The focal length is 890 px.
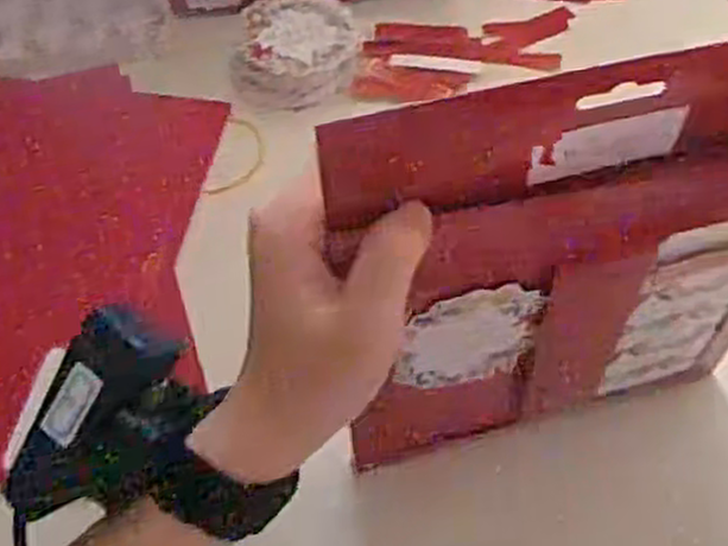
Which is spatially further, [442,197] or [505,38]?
[505,38]

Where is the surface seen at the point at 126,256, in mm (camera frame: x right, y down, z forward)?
(-116, -8, 447)

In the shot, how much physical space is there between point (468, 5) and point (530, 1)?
0.04 m

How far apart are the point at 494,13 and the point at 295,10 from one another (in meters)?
0.15

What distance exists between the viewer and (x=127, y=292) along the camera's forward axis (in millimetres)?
434

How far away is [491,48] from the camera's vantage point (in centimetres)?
61.0

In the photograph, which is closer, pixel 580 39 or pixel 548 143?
pixel 548 143

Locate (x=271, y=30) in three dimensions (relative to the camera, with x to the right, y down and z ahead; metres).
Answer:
(-0.059, -0.156, 0.576)

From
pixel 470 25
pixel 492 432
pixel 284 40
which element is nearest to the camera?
pixel 492 432

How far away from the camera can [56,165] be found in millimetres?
489

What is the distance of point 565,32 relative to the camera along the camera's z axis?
613 mm

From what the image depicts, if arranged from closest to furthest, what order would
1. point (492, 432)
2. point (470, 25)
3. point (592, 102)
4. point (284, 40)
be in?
point (592, 102)
point (492, 432)
point (284, 40)
point (470, 25)

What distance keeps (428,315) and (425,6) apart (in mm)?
372

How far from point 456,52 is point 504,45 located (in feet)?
0.11

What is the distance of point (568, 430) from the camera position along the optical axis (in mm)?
434

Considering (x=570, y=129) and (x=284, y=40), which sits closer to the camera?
(x=570, y=129)

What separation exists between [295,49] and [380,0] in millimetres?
100

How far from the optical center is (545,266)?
0.32 meters

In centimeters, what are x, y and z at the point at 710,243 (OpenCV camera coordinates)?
(13.3, -1.1, 33.3)

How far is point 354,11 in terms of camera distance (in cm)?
61.4

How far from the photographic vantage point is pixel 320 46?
56.2cm

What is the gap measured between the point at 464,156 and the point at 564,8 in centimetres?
39.4

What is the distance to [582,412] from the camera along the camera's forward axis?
0.43 meters
